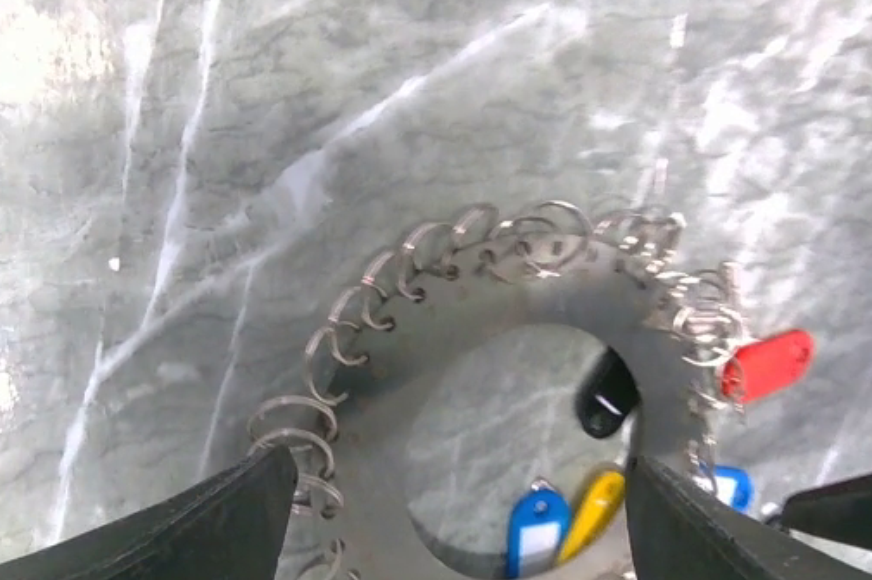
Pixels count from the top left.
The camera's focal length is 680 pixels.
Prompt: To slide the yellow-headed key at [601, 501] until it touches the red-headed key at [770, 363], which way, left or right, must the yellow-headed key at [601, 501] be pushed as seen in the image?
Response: right

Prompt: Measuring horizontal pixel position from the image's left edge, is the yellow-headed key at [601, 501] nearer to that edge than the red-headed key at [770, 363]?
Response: yes

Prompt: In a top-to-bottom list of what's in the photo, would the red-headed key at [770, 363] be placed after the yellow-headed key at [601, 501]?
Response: no

